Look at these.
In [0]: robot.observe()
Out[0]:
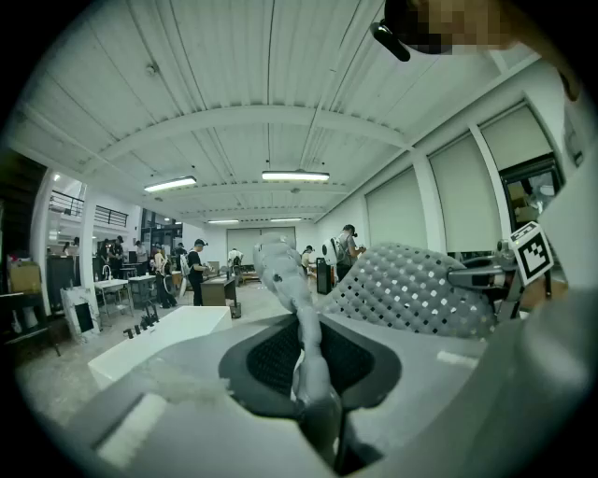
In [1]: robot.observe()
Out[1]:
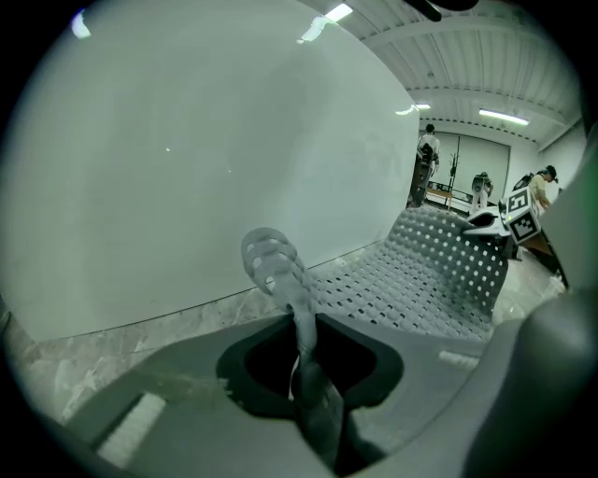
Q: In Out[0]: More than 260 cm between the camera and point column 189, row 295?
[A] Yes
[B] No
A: [A]
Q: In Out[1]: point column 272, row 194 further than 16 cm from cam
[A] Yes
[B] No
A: [A]
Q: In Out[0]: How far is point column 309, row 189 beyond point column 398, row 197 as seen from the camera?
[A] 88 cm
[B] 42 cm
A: [A]
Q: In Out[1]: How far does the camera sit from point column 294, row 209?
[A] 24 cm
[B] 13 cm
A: [A]
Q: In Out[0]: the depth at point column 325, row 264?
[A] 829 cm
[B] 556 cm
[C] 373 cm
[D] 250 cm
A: [C]
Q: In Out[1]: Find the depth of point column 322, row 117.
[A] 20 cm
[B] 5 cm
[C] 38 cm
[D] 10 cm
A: [A]
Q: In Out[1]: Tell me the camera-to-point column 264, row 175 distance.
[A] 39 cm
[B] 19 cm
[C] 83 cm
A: [B]
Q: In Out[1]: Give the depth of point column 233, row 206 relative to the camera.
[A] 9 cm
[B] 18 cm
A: [B]
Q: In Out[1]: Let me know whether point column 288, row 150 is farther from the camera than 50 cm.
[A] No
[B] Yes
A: [A]
